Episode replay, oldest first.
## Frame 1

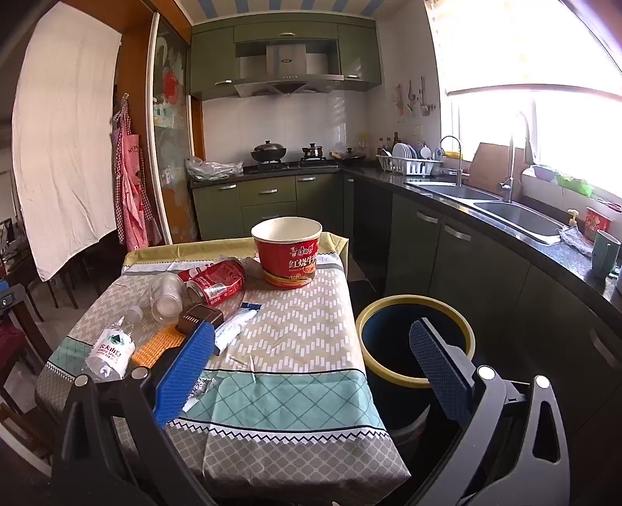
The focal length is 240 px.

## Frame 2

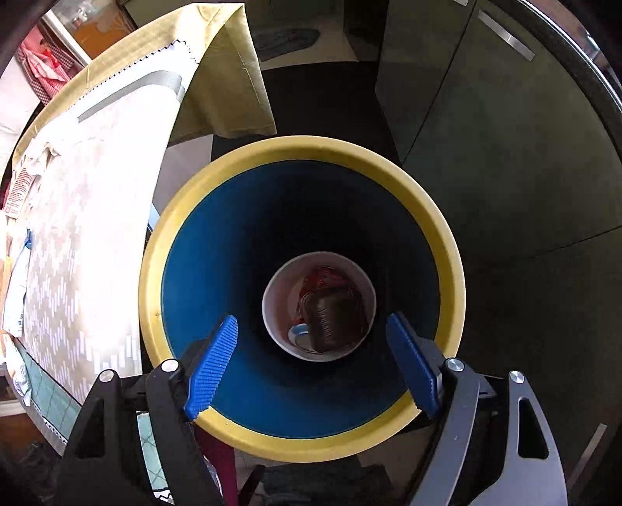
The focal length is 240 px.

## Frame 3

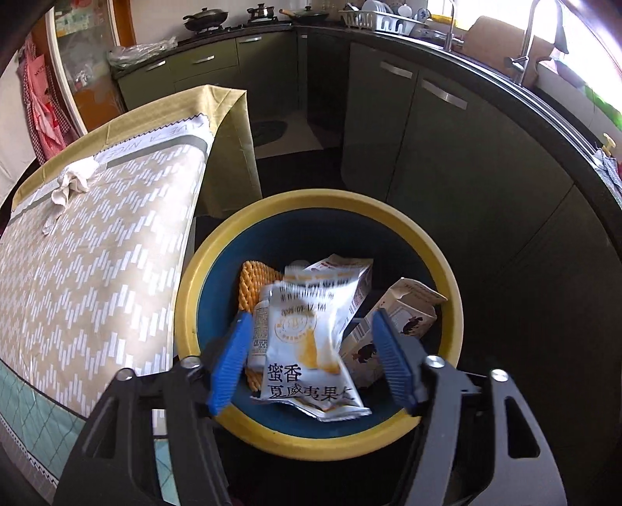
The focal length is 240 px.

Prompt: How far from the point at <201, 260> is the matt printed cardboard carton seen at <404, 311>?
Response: Approximately 0.169 meters

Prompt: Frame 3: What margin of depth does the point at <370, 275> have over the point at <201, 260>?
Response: Approximately 0.058 meters

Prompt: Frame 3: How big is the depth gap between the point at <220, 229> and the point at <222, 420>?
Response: Approximately 0.085 meters

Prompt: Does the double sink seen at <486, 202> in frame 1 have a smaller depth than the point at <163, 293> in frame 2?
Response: No

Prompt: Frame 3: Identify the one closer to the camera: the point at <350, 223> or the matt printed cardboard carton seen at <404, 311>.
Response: The matt printed cardboard carton seen at <404, 311>

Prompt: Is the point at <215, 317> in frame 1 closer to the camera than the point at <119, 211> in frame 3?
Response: No

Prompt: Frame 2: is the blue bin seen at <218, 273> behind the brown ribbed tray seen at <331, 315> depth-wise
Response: No

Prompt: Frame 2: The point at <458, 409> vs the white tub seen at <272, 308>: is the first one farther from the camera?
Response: No

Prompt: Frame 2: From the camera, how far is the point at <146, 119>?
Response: Approximately 0.143 meters

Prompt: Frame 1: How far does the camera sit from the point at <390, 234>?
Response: Approximately 1.220 meters

